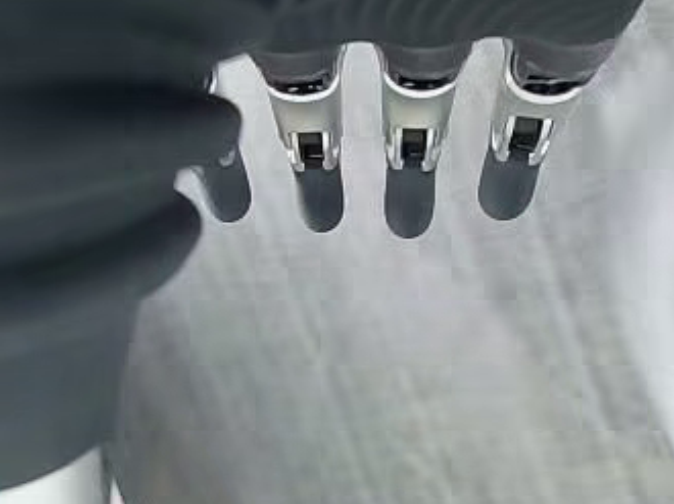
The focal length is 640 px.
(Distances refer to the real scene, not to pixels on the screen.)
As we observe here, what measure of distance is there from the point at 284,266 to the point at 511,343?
0.367 meters

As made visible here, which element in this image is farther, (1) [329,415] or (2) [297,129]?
(1) [329,415]

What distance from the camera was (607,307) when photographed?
67.9 cm

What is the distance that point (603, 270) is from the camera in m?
0.672

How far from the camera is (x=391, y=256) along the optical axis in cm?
84.2

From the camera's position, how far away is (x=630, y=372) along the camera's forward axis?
679 millimetres

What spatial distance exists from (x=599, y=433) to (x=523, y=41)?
2.326 feet

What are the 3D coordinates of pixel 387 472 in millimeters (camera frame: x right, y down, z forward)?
(76, 334, 947)

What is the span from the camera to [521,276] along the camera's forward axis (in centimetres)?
73.2

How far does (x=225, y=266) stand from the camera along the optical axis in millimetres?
1058

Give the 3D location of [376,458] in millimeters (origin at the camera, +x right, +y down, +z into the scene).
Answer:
(61, 314, 952)

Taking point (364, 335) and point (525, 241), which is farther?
point (364, 335)

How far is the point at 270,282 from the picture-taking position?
1001 mm

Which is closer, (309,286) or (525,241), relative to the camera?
(525,241)

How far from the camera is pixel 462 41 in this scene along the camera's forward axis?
0.323 feet

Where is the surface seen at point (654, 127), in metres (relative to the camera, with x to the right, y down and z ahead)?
(0.300, -0.116, 0.612)

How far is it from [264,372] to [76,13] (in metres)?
1.044

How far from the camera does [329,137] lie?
6.42 inches

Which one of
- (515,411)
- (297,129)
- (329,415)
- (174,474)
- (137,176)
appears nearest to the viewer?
(137,176)

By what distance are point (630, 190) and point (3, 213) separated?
0.670 meters

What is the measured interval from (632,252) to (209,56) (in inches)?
25.98

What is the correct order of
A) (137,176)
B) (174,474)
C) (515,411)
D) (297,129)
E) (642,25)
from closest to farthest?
(137,176) → (297,129) → (642,25) → (515,411) → (174,474)

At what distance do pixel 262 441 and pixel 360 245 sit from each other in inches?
17.93
